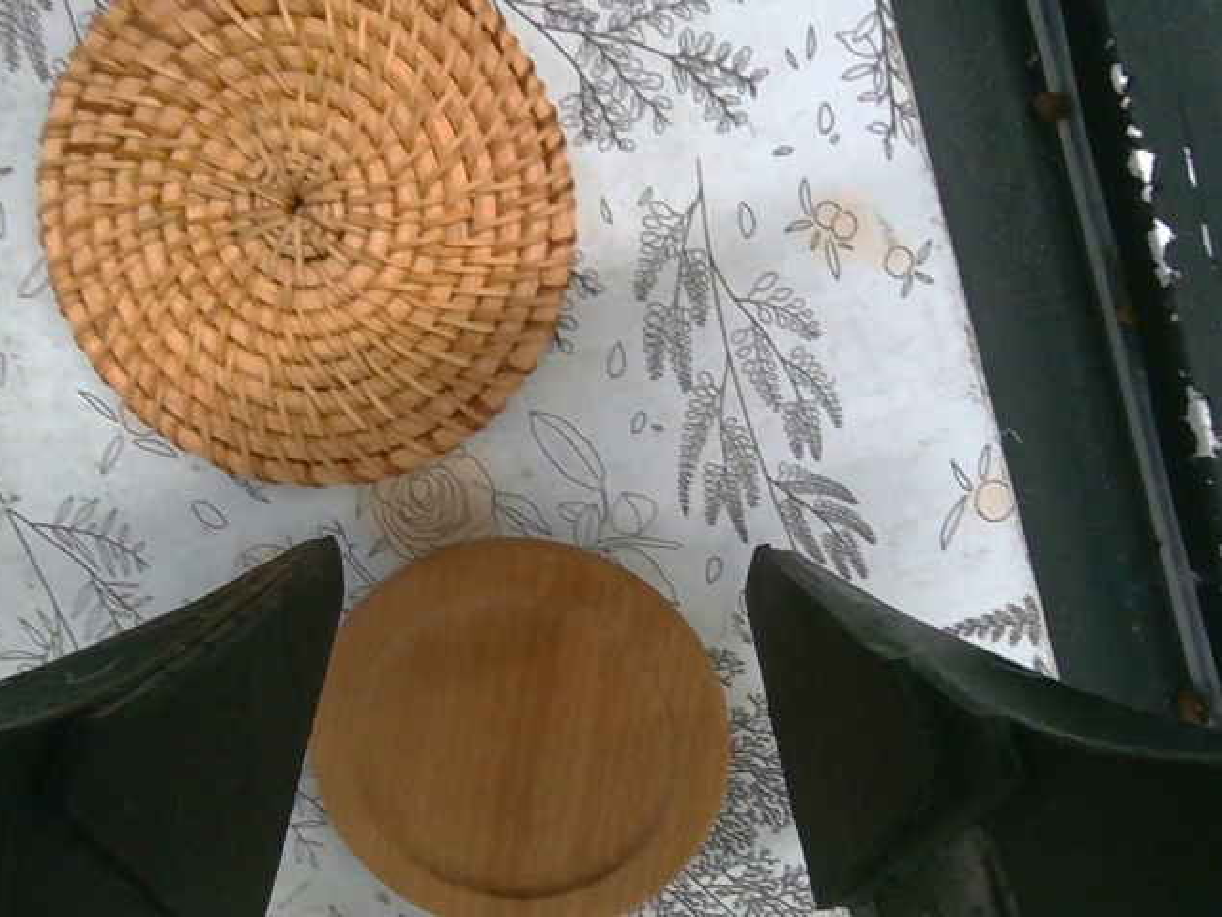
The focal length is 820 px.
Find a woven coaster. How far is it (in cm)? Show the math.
Position in the image: (306, 186)
Endpoints: (44, 242), (571, 242)
Size in pixels = 571 − 44 = 527 px
Real size ≈ 10.6 cm
Distance = focal length × real size / size in pixels = 820 × 10.6 / 527 = 16.5 cm
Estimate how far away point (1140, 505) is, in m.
0.169
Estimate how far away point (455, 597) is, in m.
0.171
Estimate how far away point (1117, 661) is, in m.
0.177
